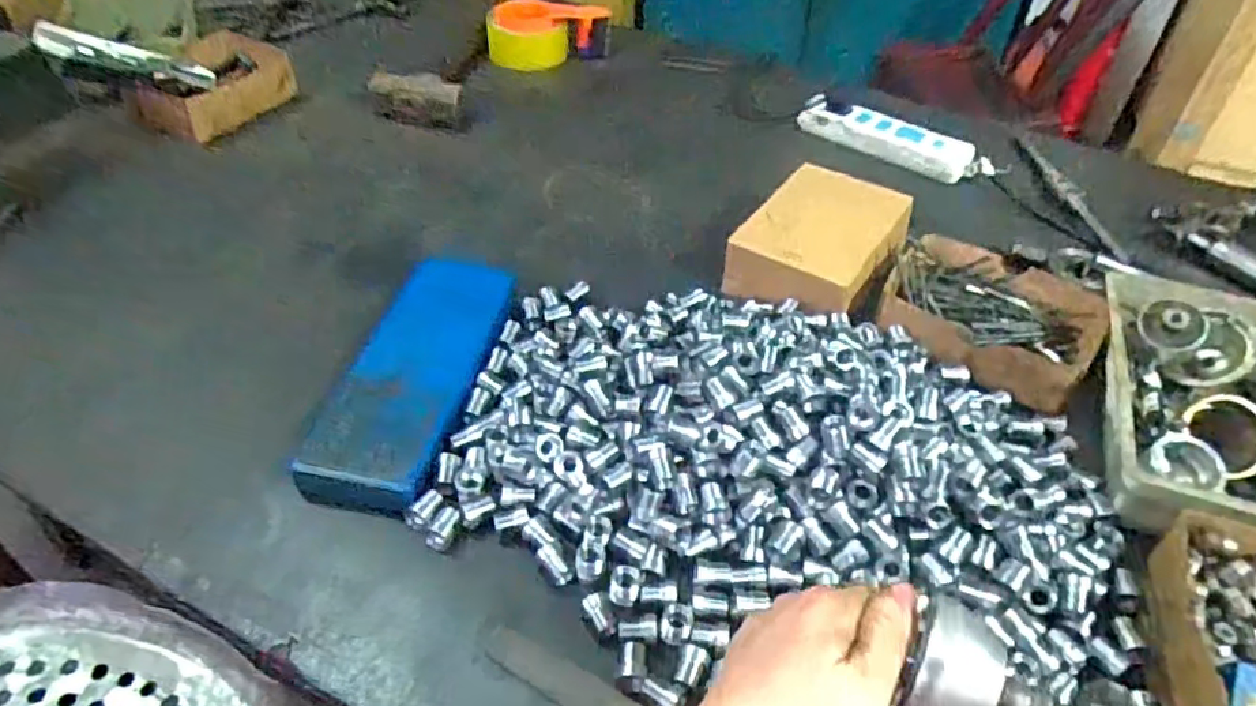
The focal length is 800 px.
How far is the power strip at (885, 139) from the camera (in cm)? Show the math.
Edge pixels: (802, 110), (975, 170)
Real size ~ 21.7 cm
Size in pixels = sqrt((975 - 802)**2 + (170 - 110)**2) = 183 px
Depth = focal length * real size / size in pixels = 800 * 21.7 / 183 = 94.9 cm
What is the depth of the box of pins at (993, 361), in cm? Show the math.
Edge pixels: (893, 268), (1092, 364)
Real size ~ 19.2 cm
Size in pixels = sqrt((1092 - 893)**2 + (364 - 268)**2) = 221 px
Depth = focal length * real size / size in pixels = 800 * 19.2 / 221 = 69.5 cm
